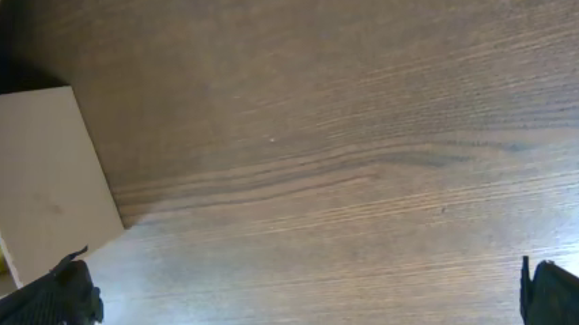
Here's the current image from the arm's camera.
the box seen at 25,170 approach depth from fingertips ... 194 mm.
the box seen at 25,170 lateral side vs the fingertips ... Left.
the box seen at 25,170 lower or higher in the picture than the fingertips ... Higher.
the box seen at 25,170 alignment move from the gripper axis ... 204 mm to the left, 88 mm down.
